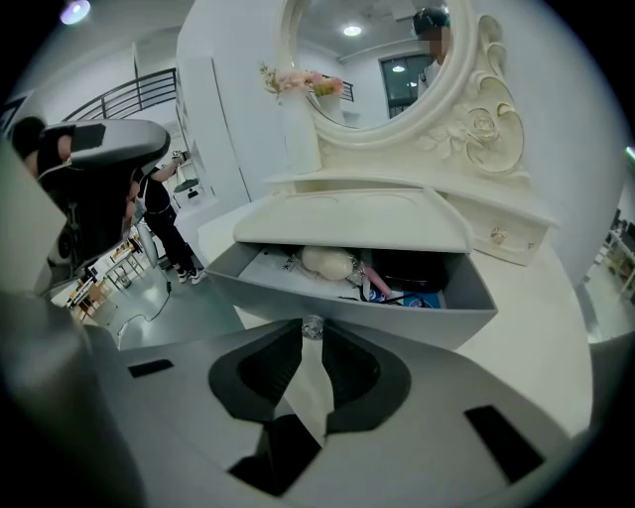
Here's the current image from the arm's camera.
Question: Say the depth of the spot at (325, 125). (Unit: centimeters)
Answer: Around 34.1 cm

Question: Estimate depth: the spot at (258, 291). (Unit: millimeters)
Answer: Around 115 mm

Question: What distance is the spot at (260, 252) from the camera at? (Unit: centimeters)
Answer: Around 19.2 cm

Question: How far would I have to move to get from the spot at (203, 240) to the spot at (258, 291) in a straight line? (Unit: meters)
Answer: Around 0.406 m

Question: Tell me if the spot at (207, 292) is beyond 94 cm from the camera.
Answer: Yes

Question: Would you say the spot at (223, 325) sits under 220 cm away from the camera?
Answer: Yes

